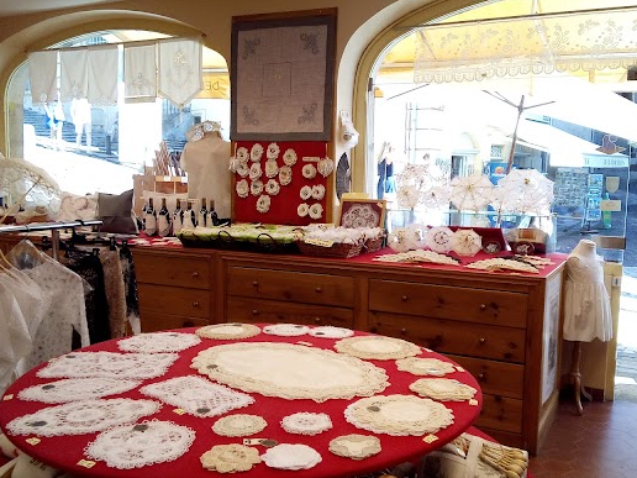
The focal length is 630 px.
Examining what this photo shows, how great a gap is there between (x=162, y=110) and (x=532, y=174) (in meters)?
3.51

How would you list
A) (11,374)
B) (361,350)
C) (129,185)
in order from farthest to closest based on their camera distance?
(129,185) → (11,374) → (361,350)

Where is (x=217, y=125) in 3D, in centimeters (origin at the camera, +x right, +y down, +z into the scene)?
(-82, -93, 516)

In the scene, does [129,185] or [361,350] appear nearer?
[361,350]

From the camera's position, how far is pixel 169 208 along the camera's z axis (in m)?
4.99

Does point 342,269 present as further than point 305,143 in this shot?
No

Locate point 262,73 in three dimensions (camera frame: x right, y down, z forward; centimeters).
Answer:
(-43, -126, 478)

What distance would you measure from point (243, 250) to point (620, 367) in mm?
3189

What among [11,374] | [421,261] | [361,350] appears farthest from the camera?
[421,261]

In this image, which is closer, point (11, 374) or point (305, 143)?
point (11, 374)

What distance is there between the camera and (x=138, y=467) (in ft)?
4.85

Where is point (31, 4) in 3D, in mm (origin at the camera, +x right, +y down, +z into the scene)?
(-2523, -2063, 5590)

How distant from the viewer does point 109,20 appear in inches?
232

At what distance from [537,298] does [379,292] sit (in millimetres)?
907

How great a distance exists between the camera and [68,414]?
1760 millimetres

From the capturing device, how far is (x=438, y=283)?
11.6 feet

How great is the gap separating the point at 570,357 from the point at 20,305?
345 centimetres

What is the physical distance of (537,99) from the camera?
16.3 feet

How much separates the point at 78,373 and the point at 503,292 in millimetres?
2202

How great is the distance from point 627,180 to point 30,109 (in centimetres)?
577

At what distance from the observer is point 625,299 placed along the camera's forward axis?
17.4 feet

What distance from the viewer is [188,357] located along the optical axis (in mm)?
2301

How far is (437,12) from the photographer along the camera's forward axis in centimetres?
460
